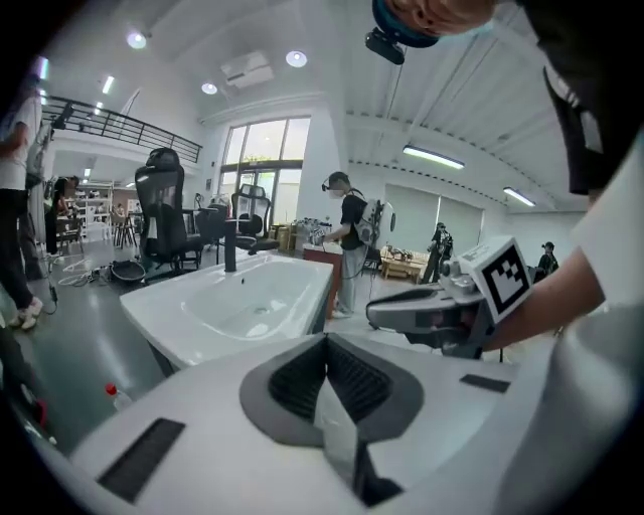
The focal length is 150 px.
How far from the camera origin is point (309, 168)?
3856 millimetres

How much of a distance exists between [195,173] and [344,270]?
652.5 centimetres

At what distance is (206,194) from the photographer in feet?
14.730

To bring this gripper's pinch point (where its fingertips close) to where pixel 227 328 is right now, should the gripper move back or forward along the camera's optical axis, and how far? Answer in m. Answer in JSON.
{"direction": "forward", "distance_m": 0.265}

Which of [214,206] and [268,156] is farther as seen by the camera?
[268,156]

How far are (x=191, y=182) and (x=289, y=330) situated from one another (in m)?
7.214

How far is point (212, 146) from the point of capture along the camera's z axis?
417.7 centimetres

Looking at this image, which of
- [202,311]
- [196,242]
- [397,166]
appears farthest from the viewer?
[397,166]

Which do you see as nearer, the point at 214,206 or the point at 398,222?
the point at 214,206

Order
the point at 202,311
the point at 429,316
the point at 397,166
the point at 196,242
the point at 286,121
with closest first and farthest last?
the point at 429,316 < the point at 202,311 < the point at 196,242 < the point at 397,166 < the point at 286,121

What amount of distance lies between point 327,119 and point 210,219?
14.612 ft

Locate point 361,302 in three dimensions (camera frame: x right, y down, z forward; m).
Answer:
(0.578, 0.641, 2.097)

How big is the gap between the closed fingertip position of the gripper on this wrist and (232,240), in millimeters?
495

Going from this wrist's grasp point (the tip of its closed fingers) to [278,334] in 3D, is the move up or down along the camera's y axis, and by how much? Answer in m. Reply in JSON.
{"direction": "down", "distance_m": 0.081}

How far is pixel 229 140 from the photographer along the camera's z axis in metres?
4.302

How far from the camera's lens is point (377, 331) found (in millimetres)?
1472

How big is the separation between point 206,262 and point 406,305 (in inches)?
101.06

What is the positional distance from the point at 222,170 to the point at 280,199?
2.686m

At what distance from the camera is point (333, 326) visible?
1.483 metres

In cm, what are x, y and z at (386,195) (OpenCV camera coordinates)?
(171.3, -163.1, 364.2)

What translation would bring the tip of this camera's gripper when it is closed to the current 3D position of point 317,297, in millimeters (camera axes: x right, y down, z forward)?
(-19, 60, 316)

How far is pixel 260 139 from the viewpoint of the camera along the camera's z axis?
4.157 metres

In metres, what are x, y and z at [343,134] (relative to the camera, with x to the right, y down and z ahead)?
(0.373, -2.083, 2.133)

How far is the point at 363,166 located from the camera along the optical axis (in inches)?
139.72

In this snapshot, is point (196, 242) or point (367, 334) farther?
point (367, 334)

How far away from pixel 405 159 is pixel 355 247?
2.898 m

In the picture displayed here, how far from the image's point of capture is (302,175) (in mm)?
3926
